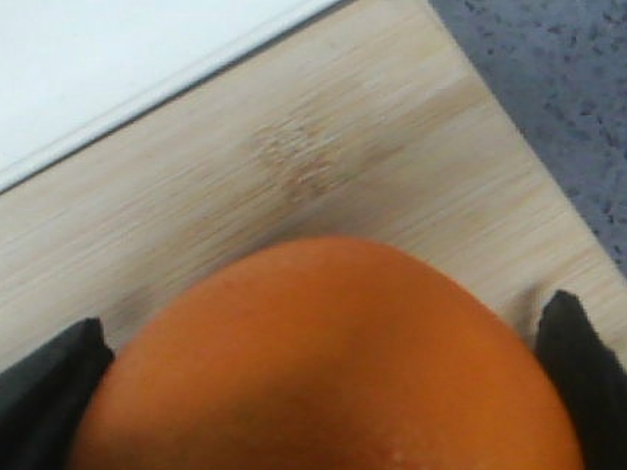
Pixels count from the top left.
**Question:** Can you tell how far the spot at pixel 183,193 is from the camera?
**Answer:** Along the camera's viewing axis, the spot at pixel 183,193 is 15.1 centimetres out.

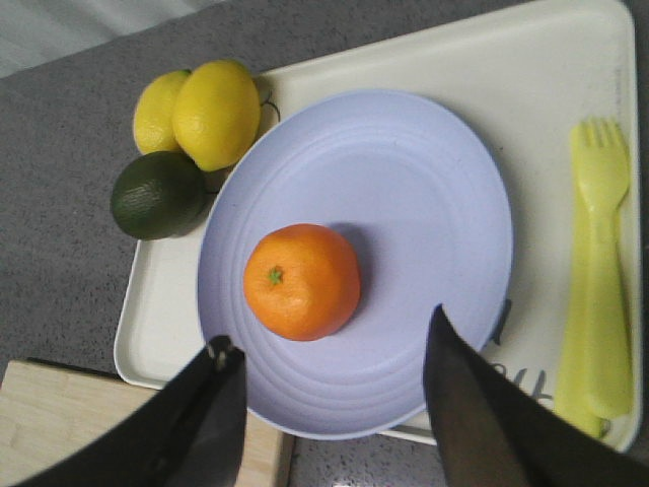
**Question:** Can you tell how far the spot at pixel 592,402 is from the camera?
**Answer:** Along the camera's viewing axis, the spot at pixel 592,402 is 24.3 centimetres out.

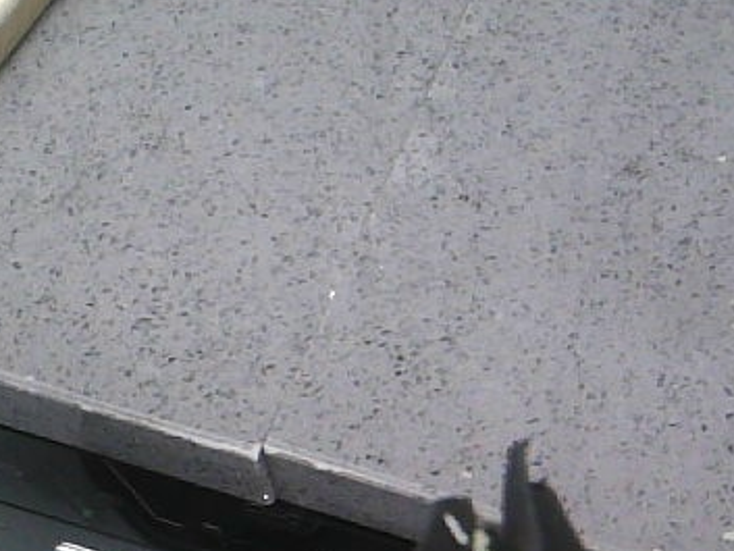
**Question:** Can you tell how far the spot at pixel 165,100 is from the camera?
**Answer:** Along the camera's viewing axis, the spot at pixel 165,100 is 39.6 centimetres out.

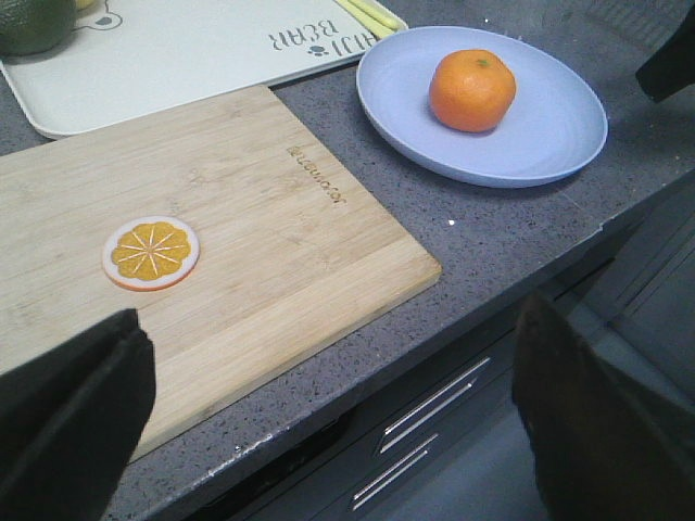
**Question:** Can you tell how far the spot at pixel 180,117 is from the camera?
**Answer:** Along the camera's viewing axis, the spot at pixel 180,117 is 42.7 centimetres out.

